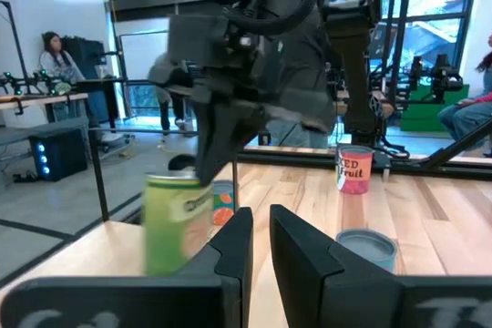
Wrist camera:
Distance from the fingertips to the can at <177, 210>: 16.2 centimeters.
